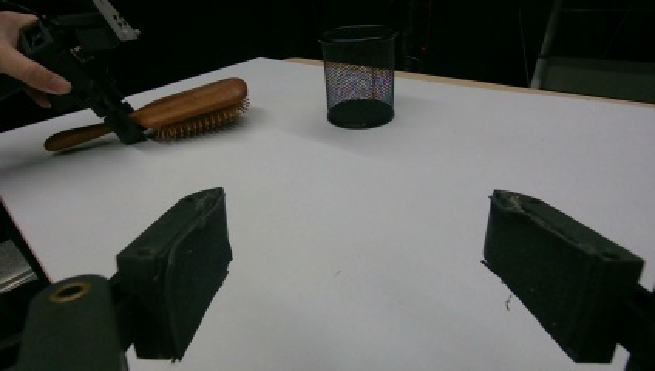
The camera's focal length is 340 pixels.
Should a centred tool travel away from or towards the left side of the frame to grab the hairbrush?
Answer: Towards
Turned a quarter turn clockwise, would the cup sit above the hairbrush in the picture?
Answer: No
